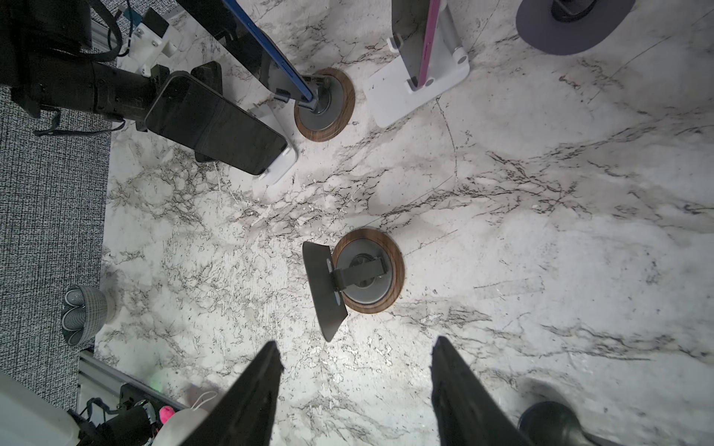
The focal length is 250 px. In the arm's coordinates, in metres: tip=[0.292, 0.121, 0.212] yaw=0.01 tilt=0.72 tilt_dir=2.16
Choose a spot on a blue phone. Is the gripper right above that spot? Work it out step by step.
Blue phone: pixel (249, 22)
Going straight down, the gripper lands at: (422, 282)
Error right in the picture ≈ -0.099 m
Error up in the picture ≈ 0.200 m
Picture right, in the arm's axes = (cos(yaw), sin(yaw)) = (cos(0.01), sin(0.01)) = (1.000, 0.010)
Picture up, in the arm's axes = (-sin(yaw), cos(yaw)) = (-0.010, 1.000)
Move = error right × picture right + error up × picture up = -0.099 × (1.000, 0.010) + 0.200 × (-0.010, 1.000) = (-0.101, 0.199) m
Target = tip + move = (0.292, 0.121) + (-0.101, 0.199) = (0.191, 0.320) m
Distance to move = √((-0.101)² + 0.199²) = 0.223 m
Lined up (within 0.02 m)? 0.223 ≥ 0.02, so no
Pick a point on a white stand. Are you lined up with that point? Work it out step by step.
White stand: pixel (392, 99)
Going straight down, the gripper lands at: (422, 282)
Error right in the picture ≈ -0.024 m
Error up in the picture ≈ 0.199 m
Picture right, in the arm's axes = (cos(yaw), sin(yaw)) = (cos(0.01), sin(0.01)) = (1.000, 0.010)
Picture up, in the arm's axes = (-sin(yaw), cos(yaw)) = (-0.010, 1.000)
Move = error right × picture right + error up × picture up = -0.024 × (1.000, 0.010) + 0.199 × (-0.010, 1.000) = (-0.026, 0.199) m
Target = tip + move = (0.292, 0.121) + (-0.026, 0.199) = (0.266, 0.320) m
Distance to move = √((-0.026)² + 0.199²) = 0.201 m
Lined up (within 0.02 m)? 0.201 ≥ 0.02, so no
